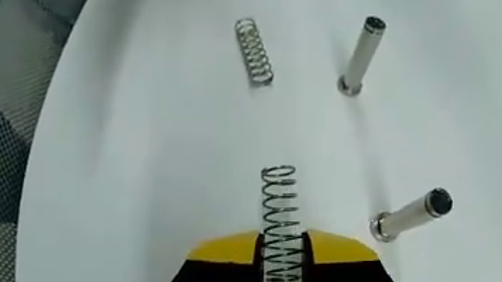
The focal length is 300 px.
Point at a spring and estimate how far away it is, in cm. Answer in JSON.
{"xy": [281, 227], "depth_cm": 14.3}
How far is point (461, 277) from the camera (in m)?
0.127
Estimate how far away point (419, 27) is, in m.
0.238
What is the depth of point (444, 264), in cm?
13.2
